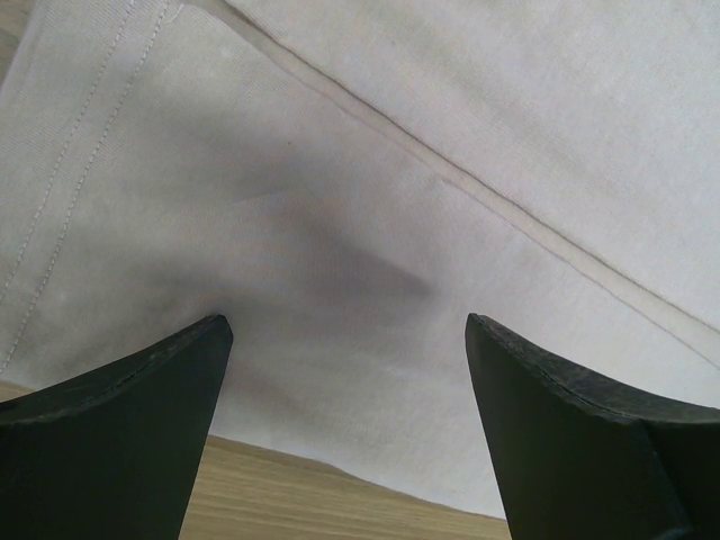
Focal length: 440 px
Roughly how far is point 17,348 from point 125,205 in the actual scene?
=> 5.9 cm
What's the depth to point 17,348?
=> 13.9 cm
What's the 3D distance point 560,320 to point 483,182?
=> 7.2 cm
